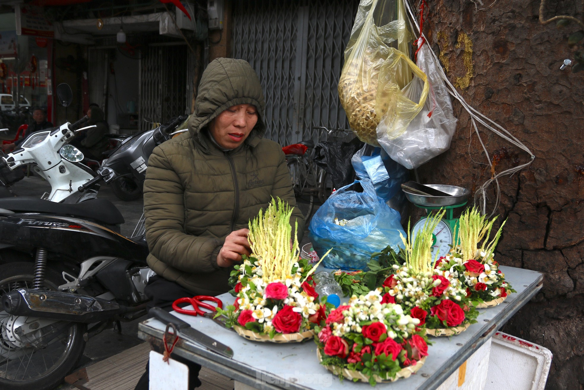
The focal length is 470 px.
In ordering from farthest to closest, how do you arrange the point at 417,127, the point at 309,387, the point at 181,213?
the point at 417,127 → the point at 181,213 → the point at 309,387

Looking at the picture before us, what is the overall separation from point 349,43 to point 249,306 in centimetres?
195

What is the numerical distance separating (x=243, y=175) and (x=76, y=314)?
120cm

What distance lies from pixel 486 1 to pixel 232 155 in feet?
4.63

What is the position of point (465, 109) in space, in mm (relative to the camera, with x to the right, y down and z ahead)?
(860, -423, 2338)

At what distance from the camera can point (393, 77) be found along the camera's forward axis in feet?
8.25

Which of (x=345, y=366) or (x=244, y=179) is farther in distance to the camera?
(x=244, y=179)

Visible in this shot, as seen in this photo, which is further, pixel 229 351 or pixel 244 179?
pixel 244 179

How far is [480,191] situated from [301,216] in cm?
88

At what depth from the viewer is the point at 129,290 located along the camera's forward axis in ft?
8.74

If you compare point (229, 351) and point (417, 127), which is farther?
point (417, 127)

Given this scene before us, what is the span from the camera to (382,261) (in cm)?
196

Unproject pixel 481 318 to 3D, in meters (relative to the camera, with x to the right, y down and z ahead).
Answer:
(0.66, 0.43, 1.65)

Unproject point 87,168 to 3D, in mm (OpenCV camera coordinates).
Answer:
(-1462, -190, 3367)

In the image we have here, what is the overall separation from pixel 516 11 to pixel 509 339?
1.52m

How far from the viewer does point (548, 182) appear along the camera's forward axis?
7.09ft

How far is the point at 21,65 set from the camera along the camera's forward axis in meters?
11.7

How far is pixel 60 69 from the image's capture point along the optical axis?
10953 mm

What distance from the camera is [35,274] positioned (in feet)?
8.23

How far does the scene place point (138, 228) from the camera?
3660 mm

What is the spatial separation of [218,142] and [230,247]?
51cm

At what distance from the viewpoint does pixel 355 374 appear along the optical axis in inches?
46.3

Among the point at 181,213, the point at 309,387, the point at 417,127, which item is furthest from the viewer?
the point at 417,127
